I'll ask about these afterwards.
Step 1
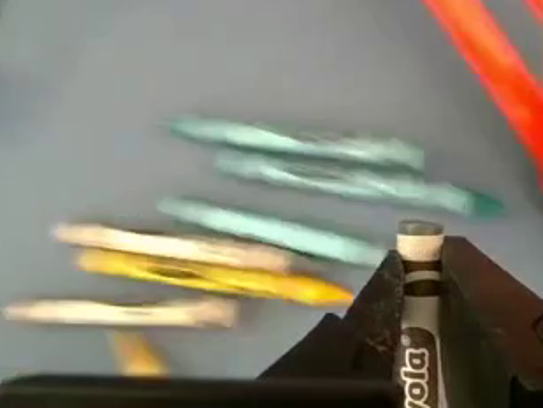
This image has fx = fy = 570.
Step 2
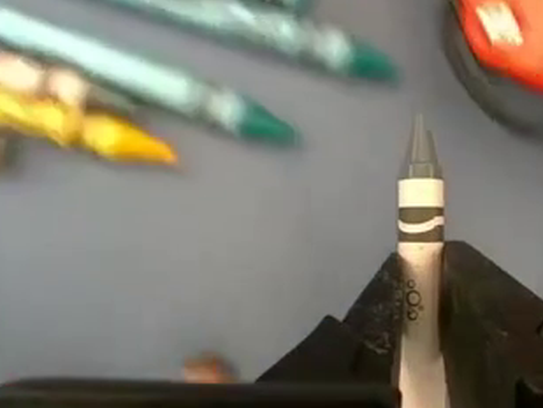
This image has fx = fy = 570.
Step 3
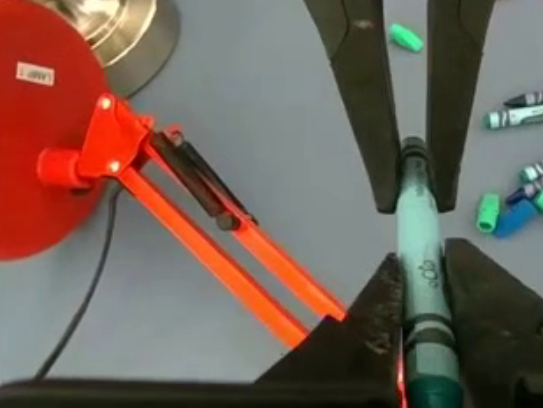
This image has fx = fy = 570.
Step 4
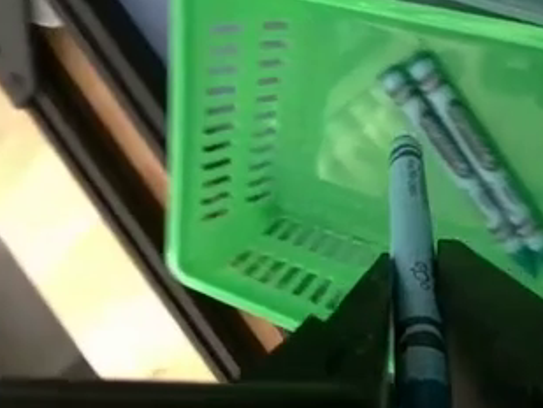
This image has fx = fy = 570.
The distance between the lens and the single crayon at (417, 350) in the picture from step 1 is 9 cm.
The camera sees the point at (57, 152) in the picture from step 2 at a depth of 14 cm.
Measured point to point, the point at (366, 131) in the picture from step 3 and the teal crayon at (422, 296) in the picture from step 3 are 5 cm apart.
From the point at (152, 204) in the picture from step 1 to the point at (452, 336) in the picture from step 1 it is 15 cm.
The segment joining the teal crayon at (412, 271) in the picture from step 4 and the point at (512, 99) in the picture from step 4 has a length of 12 cm.
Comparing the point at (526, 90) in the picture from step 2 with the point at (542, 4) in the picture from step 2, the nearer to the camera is the point at (542, 4) in the picture from step 2.
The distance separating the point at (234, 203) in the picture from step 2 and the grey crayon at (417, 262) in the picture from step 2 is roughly 5 cm.
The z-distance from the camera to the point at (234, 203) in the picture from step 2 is 13 cm.
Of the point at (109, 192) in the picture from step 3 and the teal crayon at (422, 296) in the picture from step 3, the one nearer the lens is the teal crayon at (422, 296) in the picture from step 3.
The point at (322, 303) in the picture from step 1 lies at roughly 18 cm from the camera.
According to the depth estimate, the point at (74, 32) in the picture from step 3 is 35 cm from the camera.
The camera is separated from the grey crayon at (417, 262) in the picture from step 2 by 9 cm.
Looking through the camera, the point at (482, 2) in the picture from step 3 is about 11 cm away.
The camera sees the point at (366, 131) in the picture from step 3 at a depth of 12 cm.
